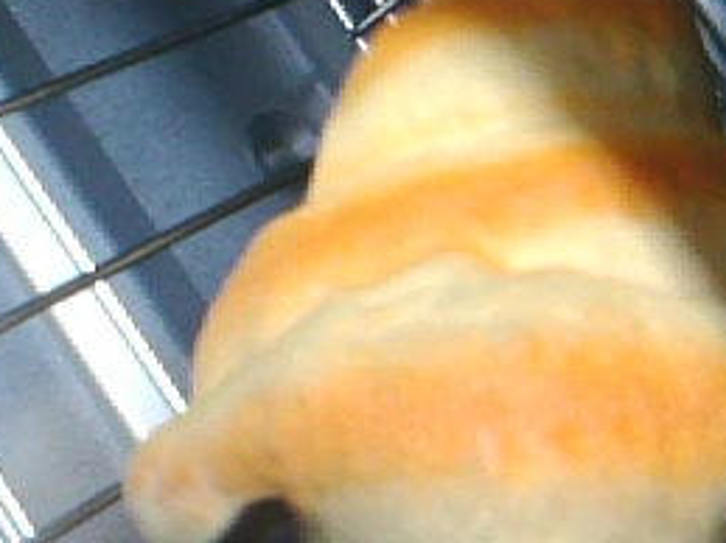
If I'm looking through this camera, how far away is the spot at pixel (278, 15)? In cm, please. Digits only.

25.8

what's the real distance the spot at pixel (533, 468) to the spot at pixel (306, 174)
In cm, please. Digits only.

14.6

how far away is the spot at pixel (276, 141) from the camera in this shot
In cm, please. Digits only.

24.6

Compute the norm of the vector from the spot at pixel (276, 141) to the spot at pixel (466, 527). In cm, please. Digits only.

15.0

